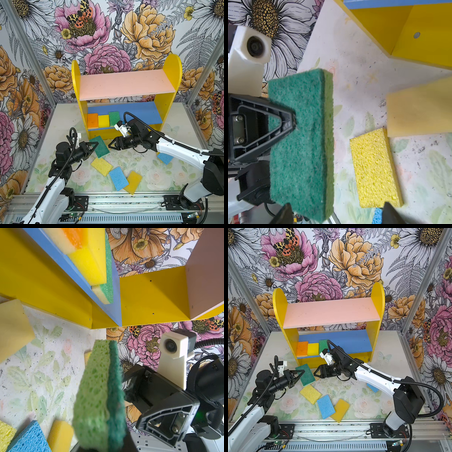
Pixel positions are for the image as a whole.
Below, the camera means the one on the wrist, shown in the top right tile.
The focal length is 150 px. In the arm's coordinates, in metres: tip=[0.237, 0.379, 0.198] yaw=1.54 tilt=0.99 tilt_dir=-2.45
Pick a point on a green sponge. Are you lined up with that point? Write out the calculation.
Green sponge: at (303, 146)
Going straight down, the gripper lands at: (422, 181)
Offset right in the picture ≈ -0.036 m
Offset up in the picture ≈ 0.040 m
Picture right, in the arm's axes = (cos(yaw), sin(yaw)) = (cos(1.54), sin(1.54)) = (0.031, 1.000)
Picture up, in the arm's axes = (-sin(yaw), cos(yaw)) = (-1.000, 0.031)
Move = offset right × picture right + offset up × picture up = -0.036 × (0.031, 1.000) + 0.040 × (-1.000, 0.031) = (-0.041, -0.035) m
Goal = tip + move = (0.237, 0.379) + (-0.041, -0.035) = (0.196, 0.344) m
Distance to move = √((-0.041)² + (-0.035)²) = 0.054 m
Lined up (within 0.02 m)? 0.054 ≥ 0.02, so no
